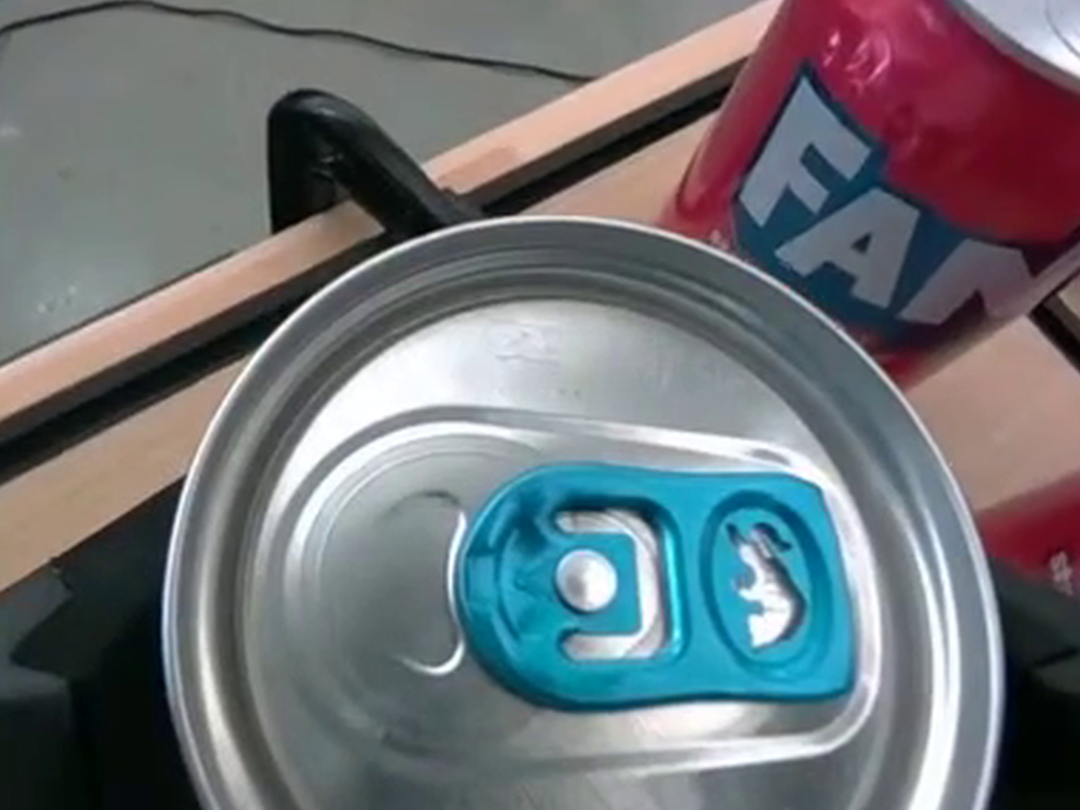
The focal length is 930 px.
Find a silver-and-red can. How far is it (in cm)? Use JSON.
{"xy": [1041, 32], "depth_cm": 11.3}
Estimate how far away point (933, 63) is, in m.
0.120
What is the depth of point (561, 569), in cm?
6.4
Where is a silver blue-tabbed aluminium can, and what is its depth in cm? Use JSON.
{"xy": [581, 598], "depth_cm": 6.3}
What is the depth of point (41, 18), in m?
1.355
